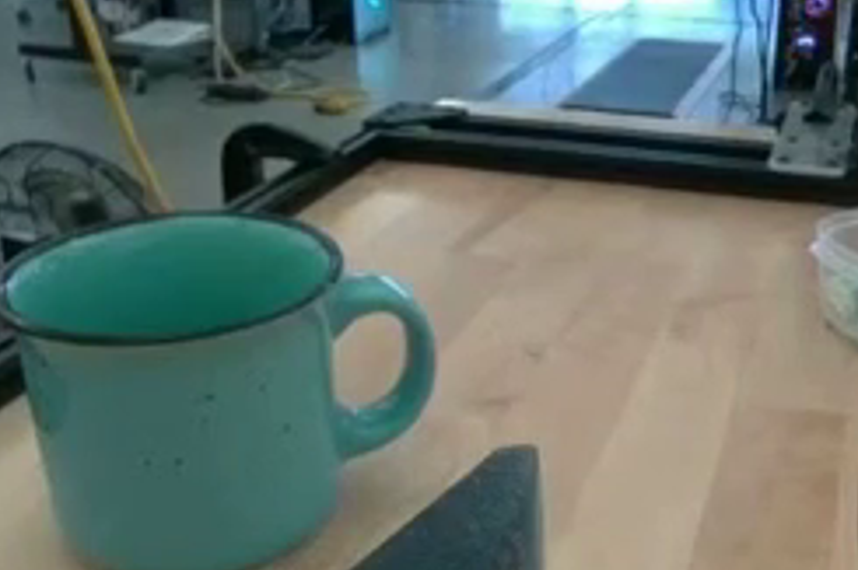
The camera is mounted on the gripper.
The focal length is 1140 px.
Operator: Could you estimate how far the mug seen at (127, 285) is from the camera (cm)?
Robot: I'd say 41.2 cm.
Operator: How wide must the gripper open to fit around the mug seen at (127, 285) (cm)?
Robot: It measures about 13.5 cm.
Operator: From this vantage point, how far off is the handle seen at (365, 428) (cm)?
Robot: Estimated at 42.4 cm.
